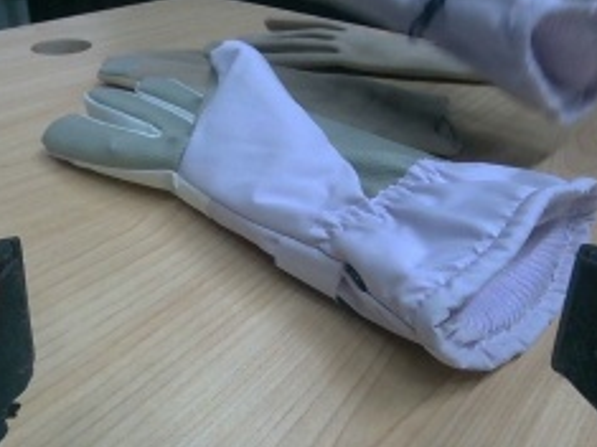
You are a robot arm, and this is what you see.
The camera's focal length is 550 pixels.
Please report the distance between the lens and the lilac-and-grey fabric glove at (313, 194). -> 20.3 cm
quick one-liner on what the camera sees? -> Several long work gloves are lying on a wooden table, with the gripper's dark fingers at the left and right edges.
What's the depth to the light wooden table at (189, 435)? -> 14.8 cm
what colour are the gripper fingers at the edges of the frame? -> Black or very dark
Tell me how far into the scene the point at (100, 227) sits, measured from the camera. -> 23.1 cm
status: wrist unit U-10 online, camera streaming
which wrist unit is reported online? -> Wrist unit U-10 is reported online.
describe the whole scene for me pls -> A long glove with a gathered, open cuff lies across a wood-grain tabletop, its fingers pointing left. More gloves lie behind it, and part of another fabric cuff shows at the top right. There's a round dark hole in the table near the top left.
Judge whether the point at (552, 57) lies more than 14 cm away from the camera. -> yes
